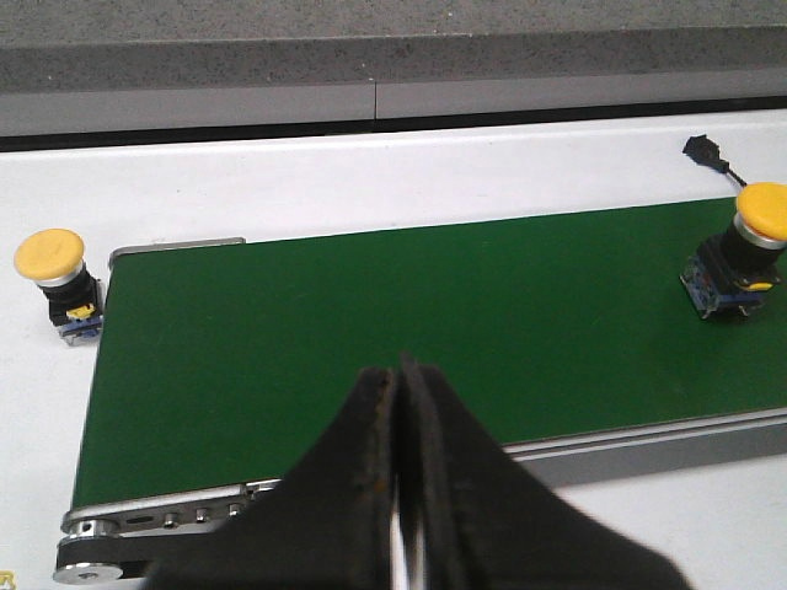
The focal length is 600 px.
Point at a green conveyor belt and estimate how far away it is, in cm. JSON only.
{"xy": [558, 320], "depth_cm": 34.4}
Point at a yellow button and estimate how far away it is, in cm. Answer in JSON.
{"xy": [51, 252], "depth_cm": 35.3}
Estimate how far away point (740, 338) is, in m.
0.338
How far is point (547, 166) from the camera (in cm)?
53.5
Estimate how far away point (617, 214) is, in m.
0.400
